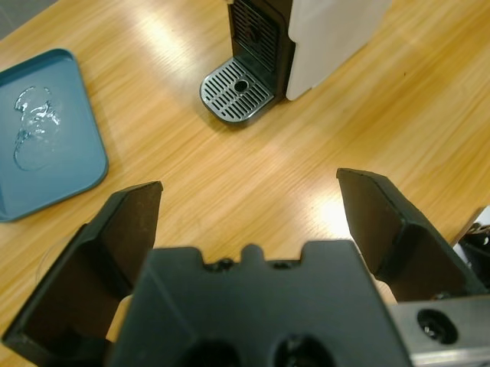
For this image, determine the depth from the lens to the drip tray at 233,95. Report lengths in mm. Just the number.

296

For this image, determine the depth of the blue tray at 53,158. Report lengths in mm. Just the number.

302

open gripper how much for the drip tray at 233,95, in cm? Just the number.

7.4

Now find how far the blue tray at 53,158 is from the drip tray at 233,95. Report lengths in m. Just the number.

0.256

